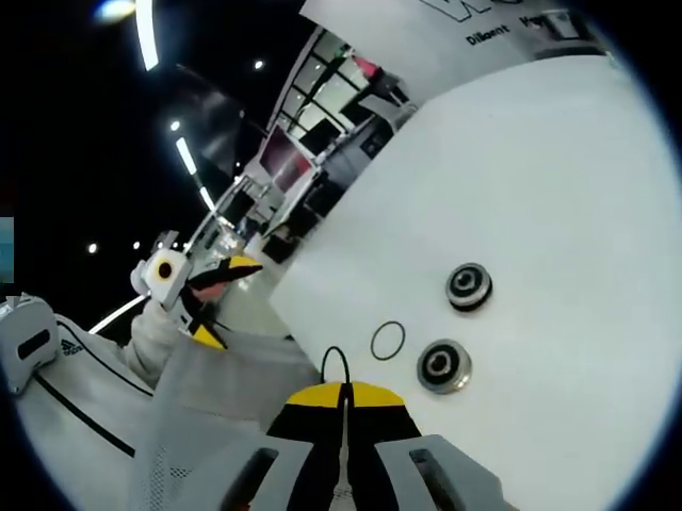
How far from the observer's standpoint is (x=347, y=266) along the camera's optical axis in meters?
0.386

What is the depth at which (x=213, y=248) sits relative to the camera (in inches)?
186.43

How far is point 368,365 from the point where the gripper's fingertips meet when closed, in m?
0.104

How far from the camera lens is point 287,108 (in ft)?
11.655

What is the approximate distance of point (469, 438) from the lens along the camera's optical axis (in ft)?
0.343

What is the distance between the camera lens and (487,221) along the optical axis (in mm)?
209

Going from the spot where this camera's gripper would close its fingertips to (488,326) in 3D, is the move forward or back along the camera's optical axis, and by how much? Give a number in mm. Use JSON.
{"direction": "forward", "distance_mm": 24}

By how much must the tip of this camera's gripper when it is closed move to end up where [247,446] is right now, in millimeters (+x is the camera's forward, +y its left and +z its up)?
(-80, 31, 12)

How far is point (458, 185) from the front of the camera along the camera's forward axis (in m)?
0.286

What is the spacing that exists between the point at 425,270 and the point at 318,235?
435 mm

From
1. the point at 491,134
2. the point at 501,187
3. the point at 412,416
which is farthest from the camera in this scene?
the point at 491,134

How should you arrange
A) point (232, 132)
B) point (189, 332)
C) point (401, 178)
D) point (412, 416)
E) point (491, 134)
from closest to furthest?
point (412, 416), point (189, 332), point (491, 134), point (401, 178), point (232, 132)

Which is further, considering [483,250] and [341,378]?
[341,378]

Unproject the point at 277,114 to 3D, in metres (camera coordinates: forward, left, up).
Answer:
(3.651, 1.355, 3.198)

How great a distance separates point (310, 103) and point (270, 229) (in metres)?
3.780

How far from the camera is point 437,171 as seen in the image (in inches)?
14.05

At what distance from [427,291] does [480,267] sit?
6.7cm

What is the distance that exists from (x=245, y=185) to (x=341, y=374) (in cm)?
540.1

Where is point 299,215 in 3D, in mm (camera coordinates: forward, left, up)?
(3693, 745, 935)

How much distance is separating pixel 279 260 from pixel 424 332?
398.3 centimetres

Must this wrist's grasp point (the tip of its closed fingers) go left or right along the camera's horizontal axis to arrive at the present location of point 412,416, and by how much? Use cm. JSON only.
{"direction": "right", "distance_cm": 5.2}

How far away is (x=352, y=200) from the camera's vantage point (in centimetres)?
60.8

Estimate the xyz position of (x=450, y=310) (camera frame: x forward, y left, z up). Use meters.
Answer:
(0.188, -0.097, -0.036)

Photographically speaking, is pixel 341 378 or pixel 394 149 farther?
pixel 394 149

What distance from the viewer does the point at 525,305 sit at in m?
0.132

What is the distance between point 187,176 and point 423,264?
434.4 centimetres

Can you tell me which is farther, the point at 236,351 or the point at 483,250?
the point at 236,351
